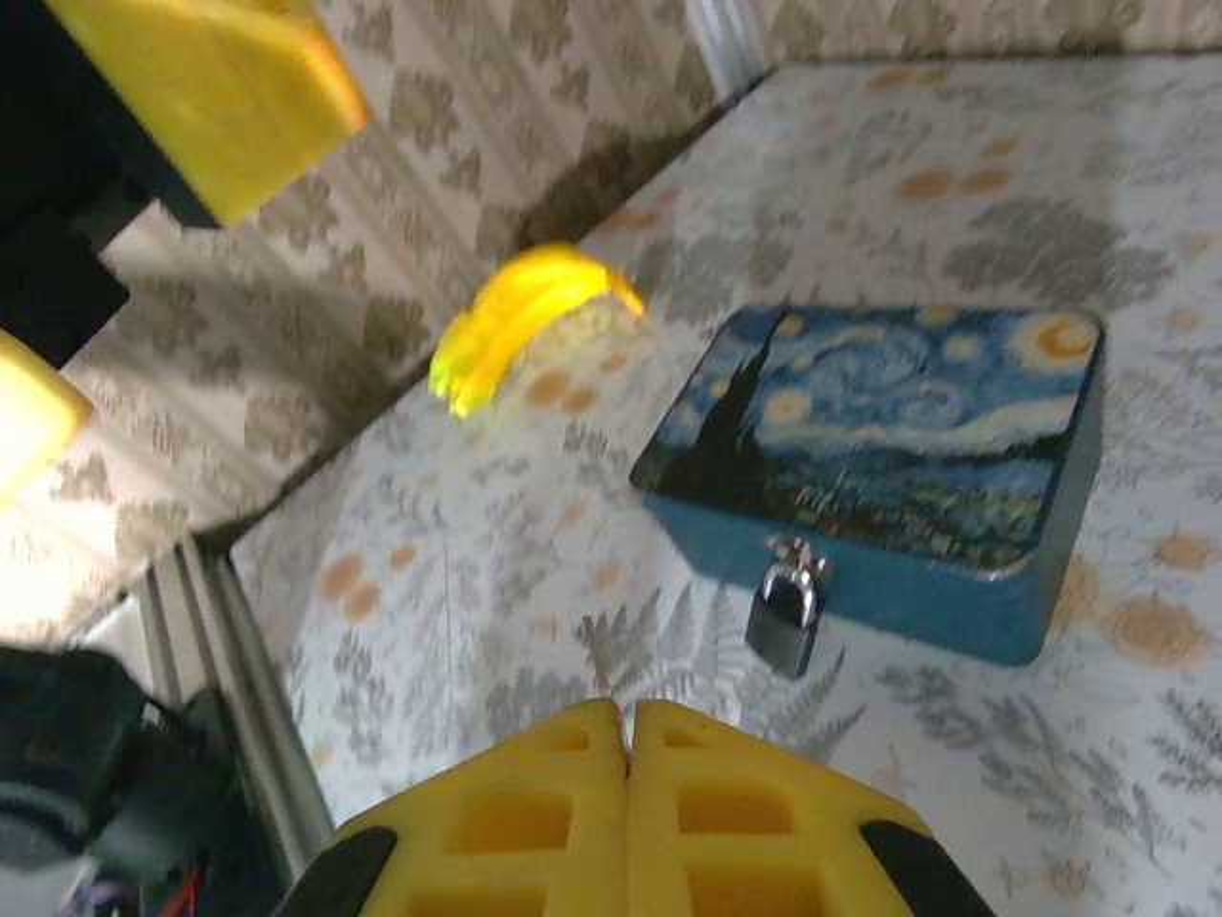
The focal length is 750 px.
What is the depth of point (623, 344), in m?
0.559
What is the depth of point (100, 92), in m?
0.141
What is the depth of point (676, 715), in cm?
8.5
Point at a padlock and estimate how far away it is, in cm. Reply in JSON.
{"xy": [787, 608], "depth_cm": 32.2}
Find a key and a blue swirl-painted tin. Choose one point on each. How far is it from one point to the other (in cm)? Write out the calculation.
Key: pixel (598, 652), depth ≈ 38.8 cm
Blue swirl-painted tin: pixel (881, 459), depth ≈ 29.3 cm
Gap in the image plane ≈ 15.1 cm
Depth gap = 38.8 − 29.3 = 9.5 cm
Total distance = √(gap in the image plane² + depth gap²) = √(15.1² + 9.5²) = 17.8 cm
